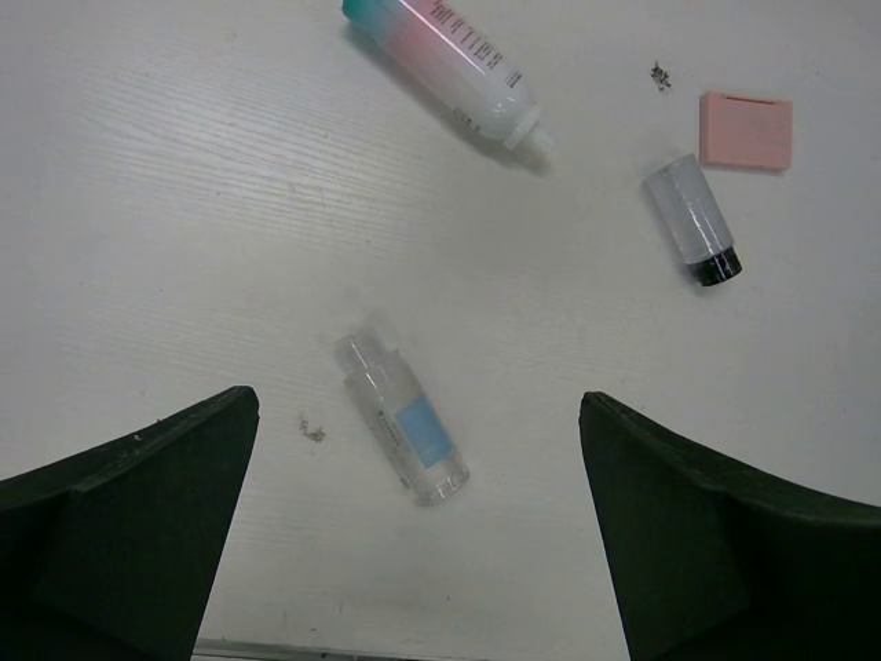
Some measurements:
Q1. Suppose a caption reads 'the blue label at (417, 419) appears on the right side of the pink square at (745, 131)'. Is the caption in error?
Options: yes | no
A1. yes

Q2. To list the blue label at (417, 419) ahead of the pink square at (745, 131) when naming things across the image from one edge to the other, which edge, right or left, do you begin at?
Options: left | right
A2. left

